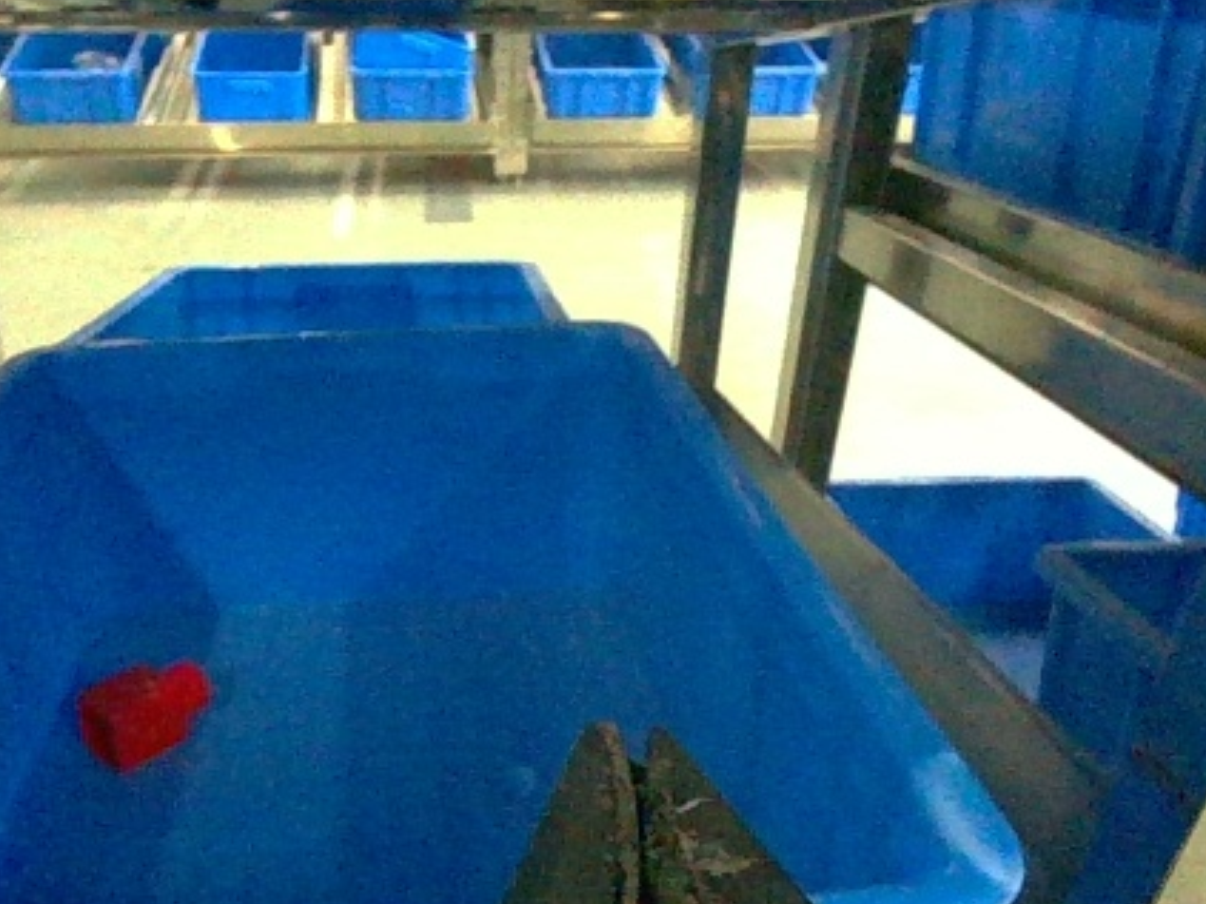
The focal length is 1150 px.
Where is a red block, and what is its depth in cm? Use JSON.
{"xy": [146, 711], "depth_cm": 53.1}
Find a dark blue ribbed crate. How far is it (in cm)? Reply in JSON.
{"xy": [808, 677], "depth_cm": 34.4}
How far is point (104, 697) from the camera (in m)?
0.530
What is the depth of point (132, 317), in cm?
84.2
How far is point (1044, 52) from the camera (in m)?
0.831
